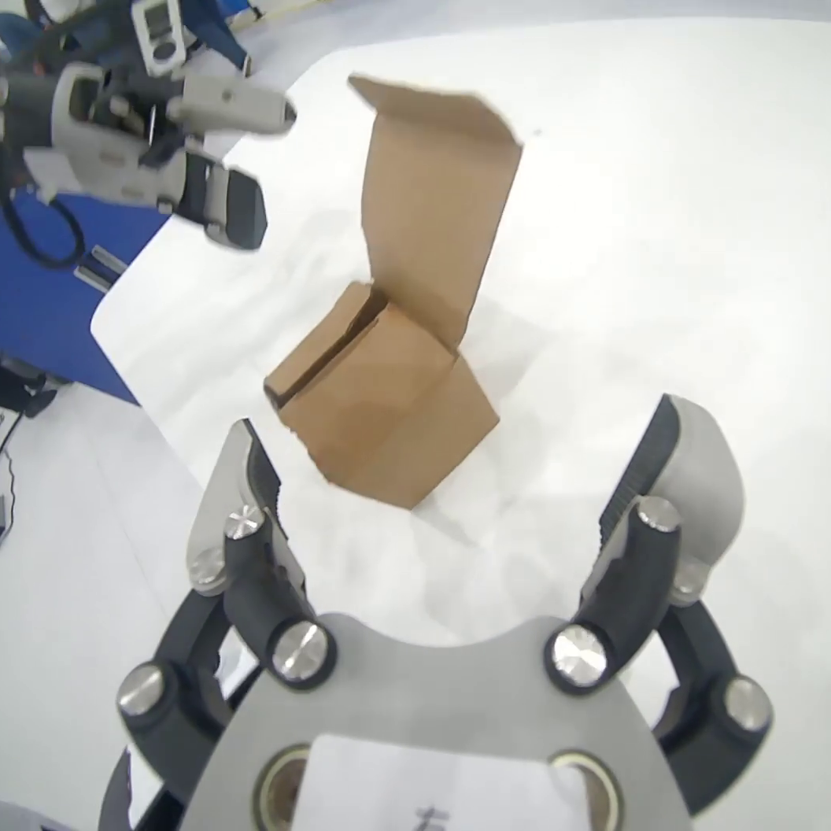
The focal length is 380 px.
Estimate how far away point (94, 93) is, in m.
0.158
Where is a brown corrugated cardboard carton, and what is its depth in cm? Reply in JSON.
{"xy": [379, 393], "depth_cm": 16.8}
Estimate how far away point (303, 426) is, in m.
0.166
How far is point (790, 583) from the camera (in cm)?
15.1
